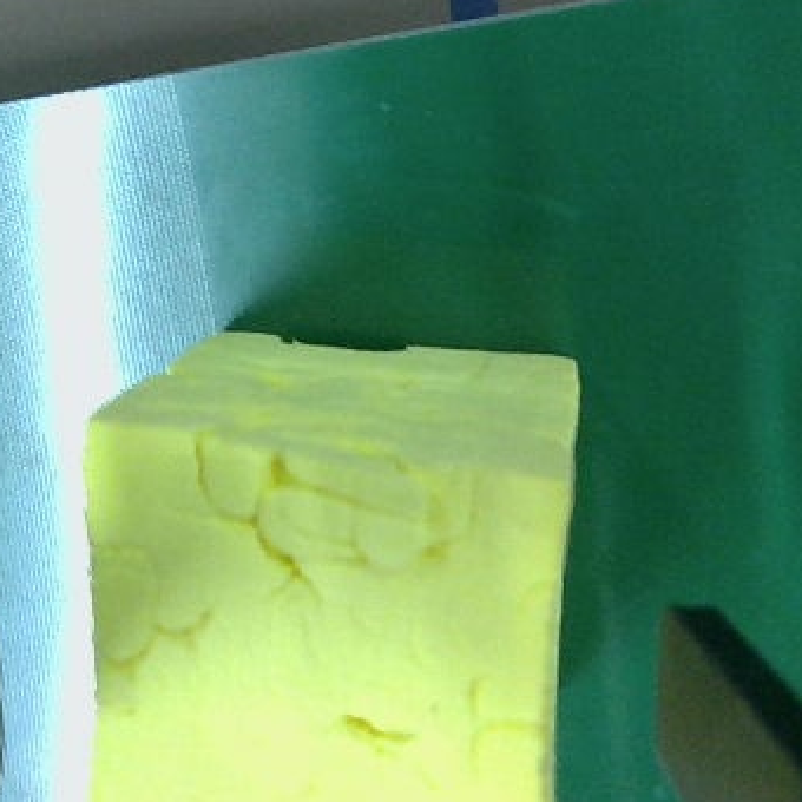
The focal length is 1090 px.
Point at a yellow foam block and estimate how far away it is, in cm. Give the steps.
Position in the image: (324, 527)
Edge pixels: (93, 570), (562, 570)
Size in pixels = 562 − 93 = 469 px
Physical size ≈ 6.0 cm
Distance from the camera = focal length × physical size / size in pixels = 1090 × 6.0 / 469 = 13.9 cm
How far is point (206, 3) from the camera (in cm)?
25.7
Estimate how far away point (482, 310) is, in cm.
17.9
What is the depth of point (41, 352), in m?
0.202
